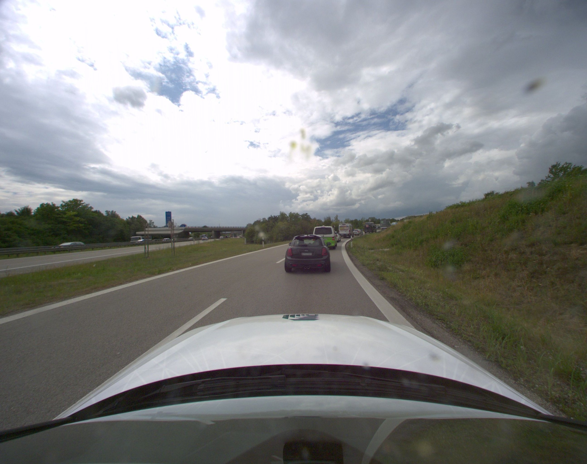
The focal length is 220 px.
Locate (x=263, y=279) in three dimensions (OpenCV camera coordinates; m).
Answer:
(-1.09, 1.58, 7.14)

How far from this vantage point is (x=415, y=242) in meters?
14.2

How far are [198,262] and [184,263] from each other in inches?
38.4

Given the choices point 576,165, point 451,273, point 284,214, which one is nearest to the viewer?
point 451,273

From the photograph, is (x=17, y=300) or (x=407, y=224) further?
(x=407, y=224)

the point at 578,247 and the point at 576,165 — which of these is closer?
the point at 578,247

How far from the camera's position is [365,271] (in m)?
8.48

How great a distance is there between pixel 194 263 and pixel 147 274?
248 centimetres

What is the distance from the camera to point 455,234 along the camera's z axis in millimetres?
11113

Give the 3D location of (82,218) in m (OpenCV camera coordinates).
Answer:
(-54.25, -2.98, 55.40)

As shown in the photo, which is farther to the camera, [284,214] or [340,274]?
[284,214]

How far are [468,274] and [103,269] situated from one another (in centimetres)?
1523

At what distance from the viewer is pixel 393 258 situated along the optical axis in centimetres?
1266

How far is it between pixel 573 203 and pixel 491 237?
2363mm

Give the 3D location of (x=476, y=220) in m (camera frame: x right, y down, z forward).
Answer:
(8.93, -0.50, 10.94)

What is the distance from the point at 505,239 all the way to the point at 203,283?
415 inches

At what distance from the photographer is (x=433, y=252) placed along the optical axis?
34.2 feet

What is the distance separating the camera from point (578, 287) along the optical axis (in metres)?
4.78

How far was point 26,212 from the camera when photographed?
60451 mm

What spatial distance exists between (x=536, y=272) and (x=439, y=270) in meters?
3.14

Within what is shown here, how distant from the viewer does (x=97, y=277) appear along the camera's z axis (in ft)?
27.3

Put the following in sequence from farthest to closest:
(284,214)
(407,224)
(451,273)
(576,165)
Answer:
(284,214)
(576,165)
(407,224)
(451,273)

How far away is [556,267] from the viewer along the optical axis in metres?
5.64
